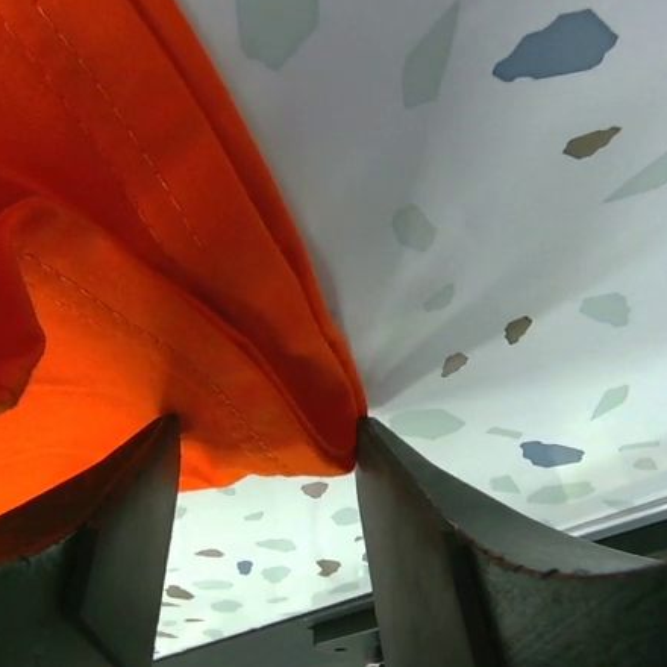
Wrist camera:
Check the distance from my fingertips to the orange cloth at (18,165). Answer in a sentence.
Answer: The orange cloth is located 8.3 cm from the end effector's fingertips.
